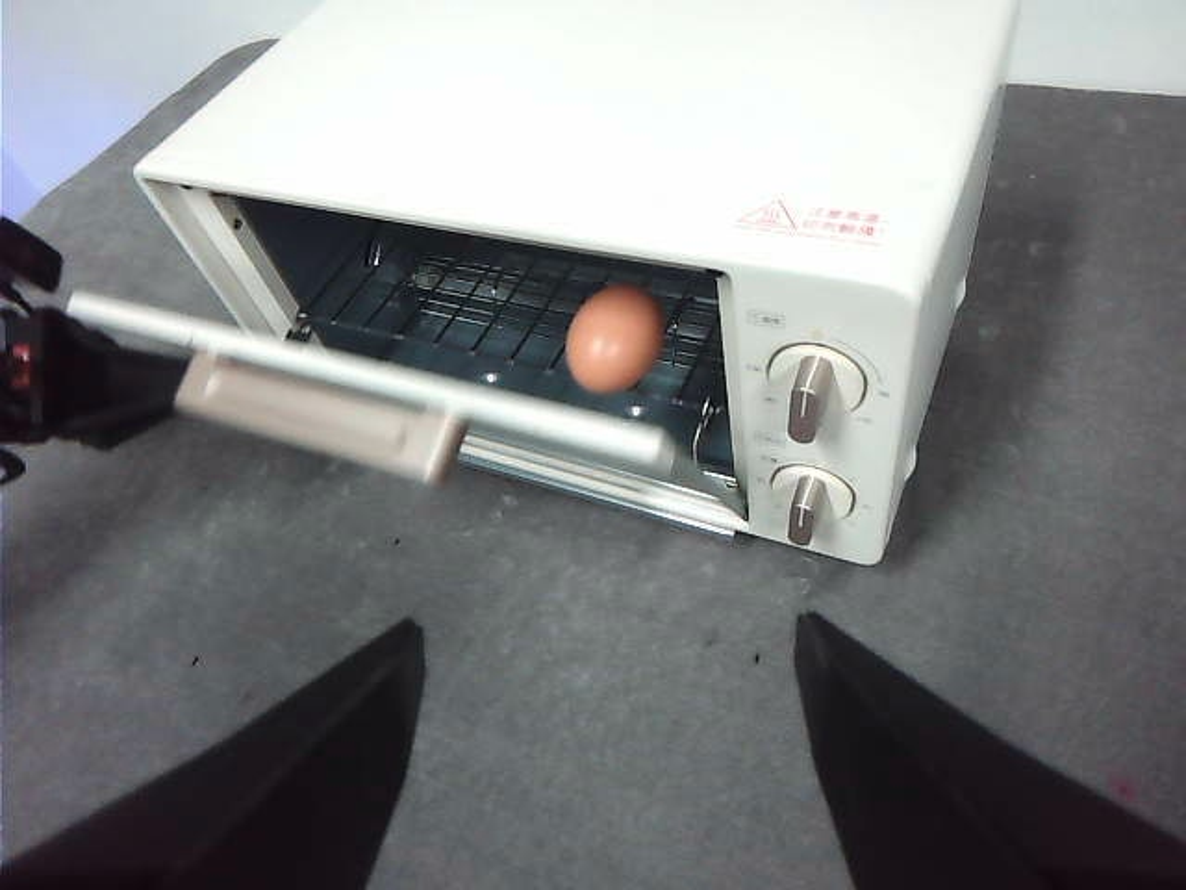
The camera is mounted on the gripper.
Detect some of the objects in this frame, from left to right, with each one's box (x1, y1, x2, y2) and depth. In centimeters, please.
1. white toaster oven: [72, 0, 1014, 564], 33.5 cm
2. brown egg: [565, 284, 665, 393], 39.3 cm

